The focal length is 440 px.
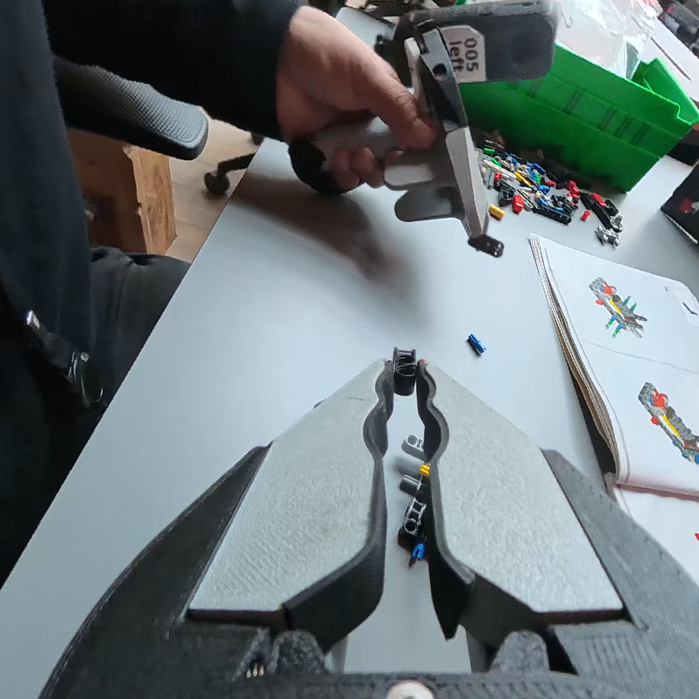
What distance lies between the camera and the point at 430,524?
7.80 inches

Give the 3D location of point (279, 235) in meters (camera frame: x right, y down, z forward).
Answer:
(-0.045, -0.075, 0.329)

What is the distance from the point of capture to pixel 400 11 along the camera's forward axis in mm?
743

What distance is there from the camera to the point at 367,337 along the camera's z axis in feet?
0.933

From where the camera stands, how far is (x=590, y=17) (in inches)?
21.62

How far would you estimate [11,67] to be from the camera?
0.192 metres

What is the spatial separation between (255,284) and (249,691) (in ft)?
0.852

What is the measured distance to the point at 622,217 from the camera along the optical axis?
1.694 feet

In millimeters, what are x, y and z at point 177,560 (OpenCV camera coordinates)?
(-27, 35, 71)

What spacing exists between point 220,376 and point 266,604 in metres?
0.188

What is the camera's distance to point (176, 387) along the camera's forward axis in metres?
0.231

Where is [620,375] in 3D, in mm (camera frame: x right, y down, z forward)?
(209, 22, 312)

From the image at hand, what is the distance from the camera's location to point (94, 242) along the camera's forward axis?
113.1cm

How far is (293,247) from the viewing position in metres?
0.325
